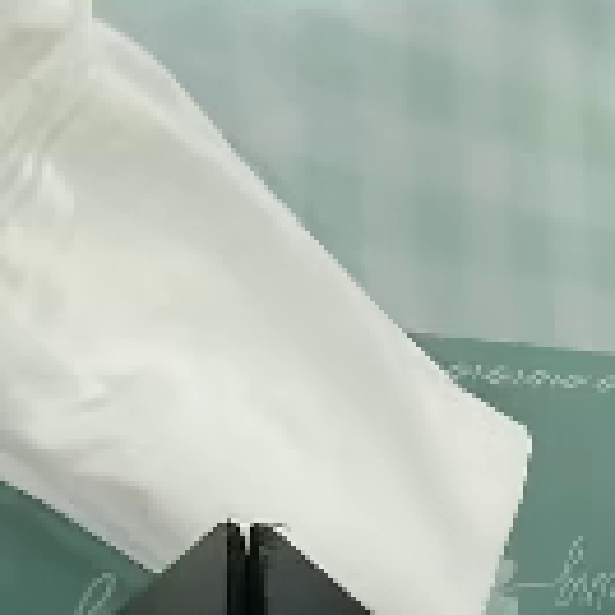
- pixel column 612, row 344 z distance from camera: 666 millimeters
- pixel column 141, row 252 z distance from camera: 436 millimeters
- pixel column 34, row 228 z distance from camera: 409 millimeters
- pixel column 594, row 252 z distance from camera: 669 millimeters
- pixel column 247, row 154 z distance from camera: 496 millimeters
